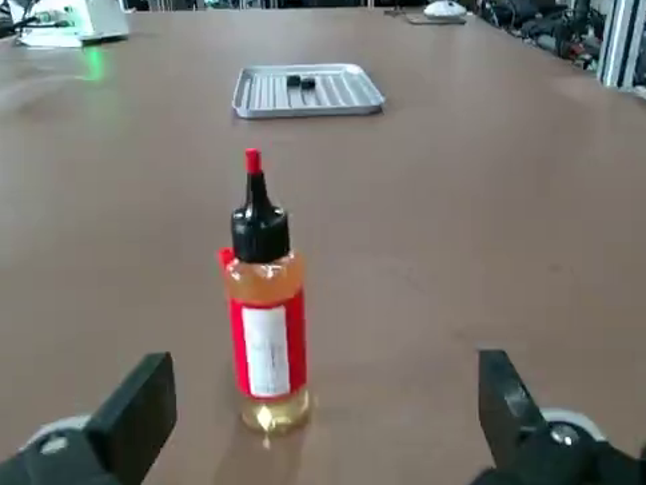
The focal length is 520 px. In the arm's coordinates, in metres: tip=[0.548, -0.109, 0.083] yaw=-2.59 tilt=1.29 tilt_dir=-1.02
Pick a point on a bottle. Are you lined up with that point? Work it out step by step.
Bottle: at (264, 317)
Spot straight below the gripper: below the image
Error right in the image ~ -0.029 m
Error up in the image ~ 0.044 m
Image right, in the arm's axes = (cos(yaw), sin(yaw)) = (cos(-2.59), sin(-2.59)) = (-0.852, -0.524)
Image up, in the arm's axes = (-sin(yaw), cos(yaw)) = (0.524, -0.852)
Move = error right * image right + error up * image up = -0.029 * (-0.852, -0.524) + 0.044 * (0.524, -0.852) = (0.048, -0.022) m
Target = tip + move = (0.548, -0.109) + (0.048, -0.022) = (0.596, -0.131) m
Length of the move = sqrt(0.048**2 + (-0.022)**2) = 0.053 m
Lined up (within 0.02 m)? 0.053 >= 0.02, so no
